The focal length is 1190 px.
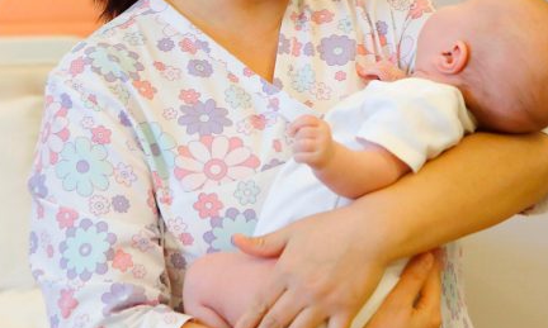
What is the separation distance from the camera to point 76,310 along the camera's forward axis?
1071 millimetres

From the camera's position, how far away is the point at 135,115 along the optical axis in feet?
3.79

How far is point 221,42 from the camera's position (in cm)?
125

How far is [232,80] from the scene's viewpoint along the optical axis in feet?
3.97

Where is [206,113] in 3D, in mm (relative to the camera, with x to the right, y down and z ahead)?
(-66, -50, 1178)

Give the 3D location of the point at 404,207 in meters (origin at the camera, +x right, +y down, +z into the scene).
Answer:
(0.12, 0.04, 1.08)

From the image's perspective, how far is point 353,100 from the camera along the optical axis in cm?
114

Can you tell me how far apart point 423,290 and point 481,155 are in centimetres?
15

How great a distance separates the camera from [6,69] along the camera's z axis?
3.06m

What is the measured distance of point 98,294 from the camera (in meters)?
1.06

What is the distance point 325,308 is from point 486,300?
7.53ft

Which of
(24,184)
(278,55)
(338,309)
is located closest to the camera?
(338,309)

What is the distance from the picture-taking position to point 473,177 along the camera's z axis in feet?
3.72

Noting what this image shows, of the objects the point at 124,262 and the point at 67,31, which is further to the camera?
the point at 67,31

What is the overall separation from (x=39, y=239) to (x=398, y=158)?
0.34m

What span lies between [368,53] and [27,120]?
1753 mm

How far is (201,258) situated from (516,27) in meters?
0.39

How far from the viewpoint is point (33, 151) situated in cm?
285

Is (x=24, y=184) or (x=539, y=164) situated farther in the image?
(x=24, y=184)

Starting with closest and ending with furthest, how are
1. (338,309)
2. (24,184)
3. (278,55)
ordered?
(338,309) < (278,55) < (24,184)

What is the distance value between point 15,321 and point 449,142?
1722 millimetres

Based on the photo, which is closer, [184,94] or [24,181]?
[184,94]

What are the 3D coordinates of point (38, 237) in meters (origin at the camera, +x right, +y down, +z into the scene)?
(-0.22, 0.07, 1.13)
